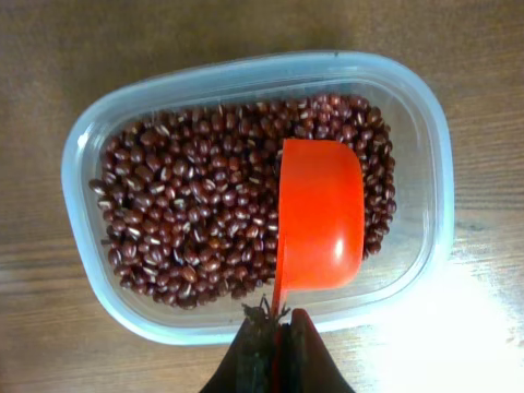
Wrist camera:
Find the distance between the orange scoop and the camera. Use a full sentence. Along the camera's viewing axis, the orange scoop is 126 mm out.
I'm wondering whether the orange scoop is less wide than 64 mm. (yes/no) Yes
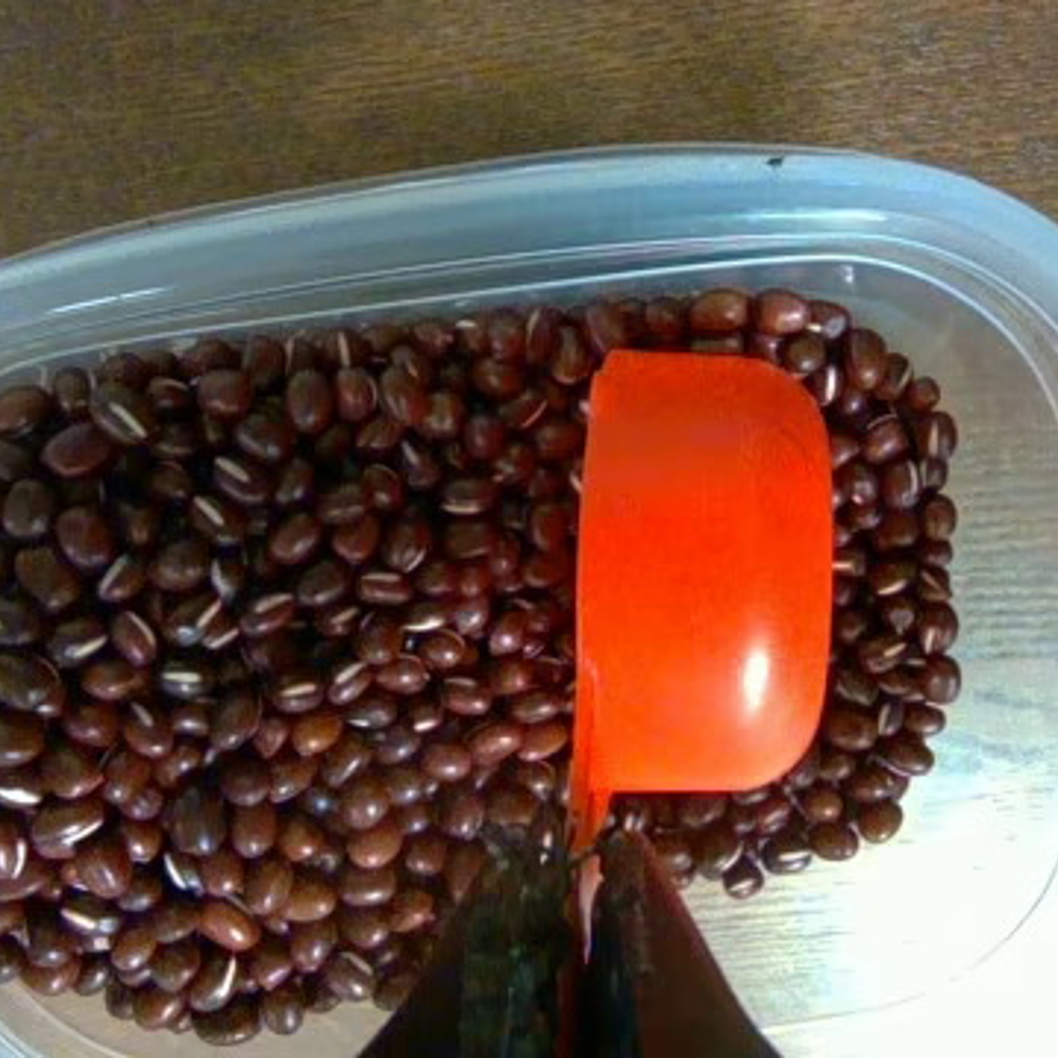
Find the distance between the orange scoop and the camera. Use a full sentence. Along the camera's viewing axis, the orange scoop is 108 mm out.
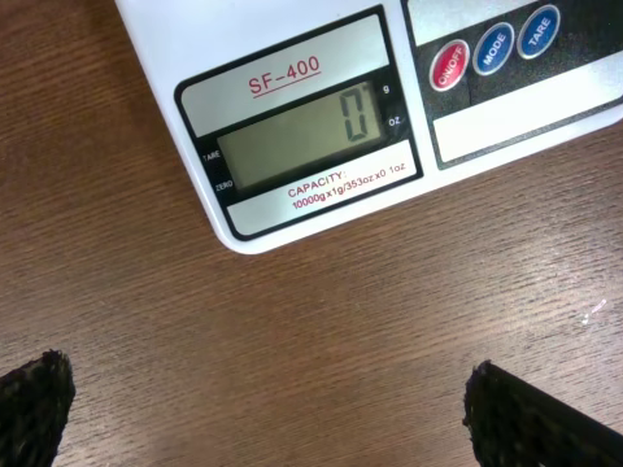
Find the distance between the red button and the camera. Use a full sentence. Along the camera's viewing axis, the red button is 133 mm out.
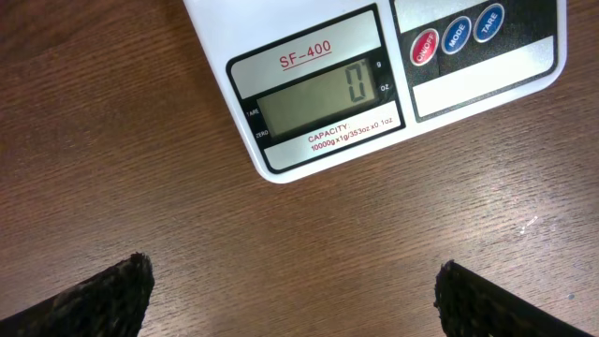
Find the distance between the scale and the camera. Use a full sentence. Along the camera's viewing axis, the scale is 136 mm out.
